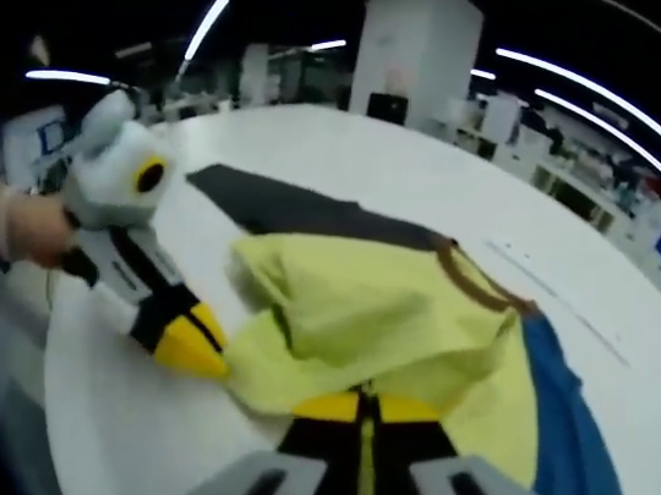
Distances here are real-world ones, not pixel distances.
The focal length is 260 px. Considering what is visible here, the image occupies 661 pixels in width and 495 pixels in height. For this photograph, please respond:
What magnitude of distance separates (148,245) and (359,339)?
166 millimetres

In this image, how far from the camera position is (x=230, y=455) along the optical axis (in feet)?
0.356

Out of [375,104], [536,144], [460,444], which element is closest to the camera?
[460,444]

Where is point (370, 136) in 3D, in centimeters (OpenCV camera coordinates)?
(12.5, -38.2, 81.0)

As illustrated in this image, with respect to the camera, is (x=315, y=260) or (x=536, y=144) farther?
(x=536, y=144)

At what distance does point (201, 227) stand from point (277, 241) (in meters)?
0.121

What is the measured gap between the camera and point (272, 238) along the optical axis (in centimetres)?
26.0

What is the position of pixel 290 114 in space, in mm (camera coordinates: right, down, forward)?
(-217, -678, 1170)

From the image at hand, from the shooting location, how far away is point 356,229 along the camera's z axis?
0.303 metres

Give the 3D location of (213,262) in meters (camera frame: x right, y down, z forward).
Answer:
(-0.122, 0.013, 0.248)

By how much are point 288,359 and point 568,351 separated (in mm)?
284

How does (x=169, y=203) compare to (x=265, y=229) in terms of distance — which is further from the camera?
(x=169, y=203)

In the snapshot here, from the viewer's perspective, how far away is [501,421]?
0.118 m

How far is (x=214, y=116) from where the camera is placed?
3.851 feet

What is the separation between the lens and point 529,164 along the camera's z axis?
5.080 feet

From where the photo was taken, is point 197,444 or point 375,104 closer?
point 197,444

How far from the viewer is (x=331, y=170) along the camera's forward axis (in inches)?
18.98

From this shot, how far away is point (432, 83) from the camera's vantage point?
2.171 m

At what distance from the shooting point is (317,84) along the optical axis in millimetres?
4575

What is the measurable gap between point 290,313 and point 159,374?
0.117 m

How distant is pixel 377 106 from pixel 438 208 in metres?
2.384

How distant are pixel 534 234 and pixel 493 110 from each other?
2.030 meters

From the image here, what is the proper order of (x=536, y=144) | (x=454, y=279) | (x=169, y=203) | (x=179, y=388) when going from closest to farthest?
1. (x=179, y=388)
2. (x=454, y=279)
3. (x=169, y=203)
4. (x=536, y=144)
